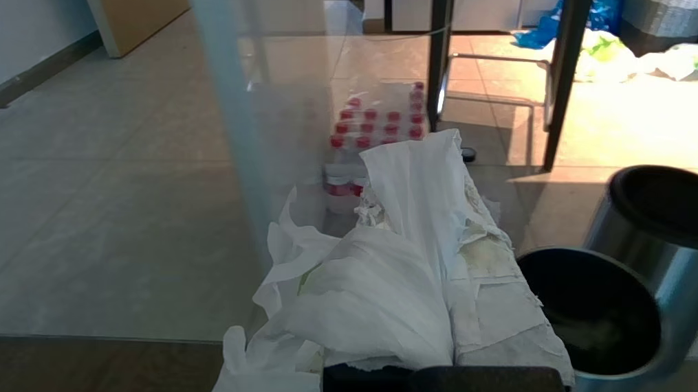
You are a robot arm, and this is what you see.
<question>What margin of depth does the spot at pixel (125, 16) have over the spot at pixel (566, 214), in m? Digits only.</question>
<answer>1.04</answer>
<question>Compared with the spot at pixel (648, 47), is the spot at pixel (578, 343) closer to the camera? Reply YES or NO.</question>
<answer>YES</answer>
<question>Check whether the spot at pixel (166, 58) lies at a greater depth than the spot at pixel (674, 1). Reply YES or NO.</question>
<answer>YES</answer>
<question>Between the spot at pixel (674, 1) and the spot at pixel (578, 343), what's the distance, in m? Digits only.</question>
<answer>1.76</answer>
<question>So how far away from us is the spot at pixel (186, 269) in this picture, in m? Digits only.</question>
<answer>1.06</answer>
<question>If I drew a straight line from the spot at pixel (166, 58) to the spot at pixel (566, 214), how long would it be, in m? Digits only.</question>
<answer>1.91</answer>
